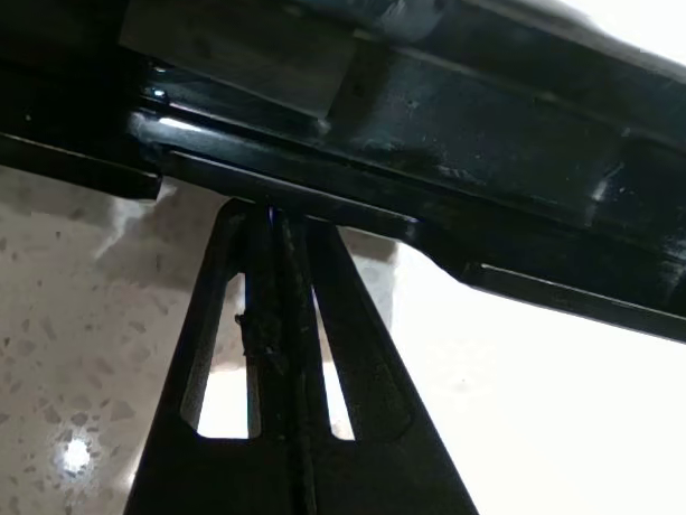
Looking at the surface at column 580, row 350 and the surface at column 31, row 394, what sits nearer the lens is the surface at column 31, row 394.
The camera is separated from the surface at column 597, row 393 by 0.200 m.
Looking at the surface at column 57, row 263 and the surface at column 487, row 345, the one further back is the surface at column 487, row 345.
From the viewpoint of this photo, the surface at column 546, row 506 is 0.210 m away.
